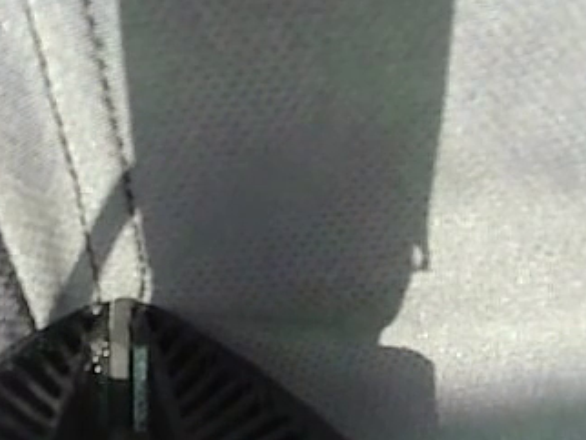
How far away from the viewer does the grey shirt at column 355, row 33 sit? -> 10.9 cm.
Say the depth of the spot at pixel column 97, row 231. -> 11.9 cm.
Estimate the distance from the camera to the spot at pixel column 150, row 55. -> 10.7 cm.
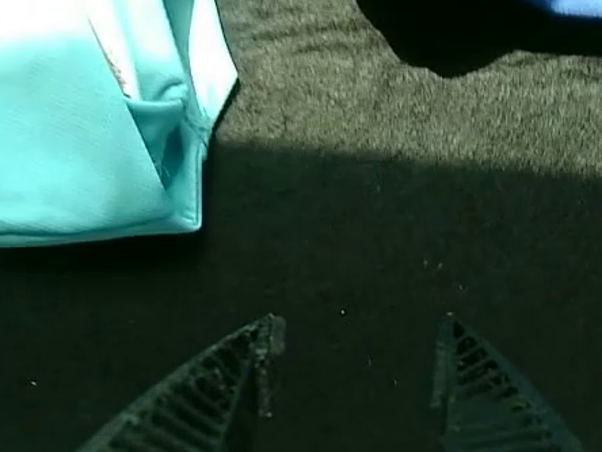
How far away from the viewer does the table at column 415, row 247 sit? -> 22.7 cm.
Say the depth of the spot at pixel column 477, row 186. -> 23.1 cm.
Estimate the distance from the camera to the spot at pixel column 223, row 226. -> 22.1 cm.
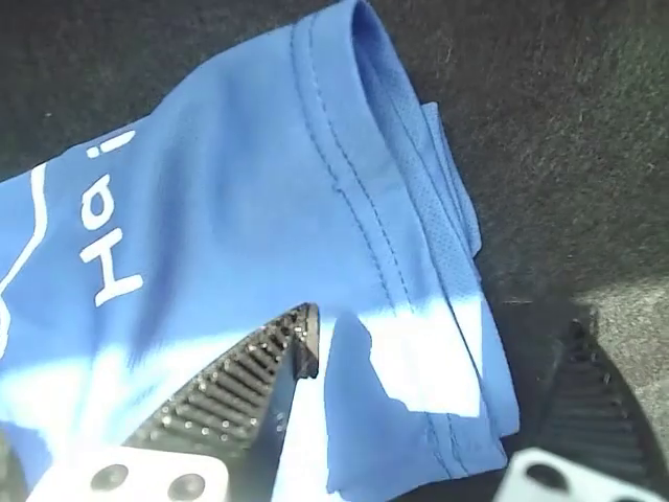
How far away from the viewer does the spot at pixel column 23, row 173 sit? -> 17.4 cm.
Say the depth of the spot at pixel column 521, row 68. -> 15.2 cm.
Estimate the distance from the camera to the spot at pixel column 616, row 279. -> 16.2 cm.
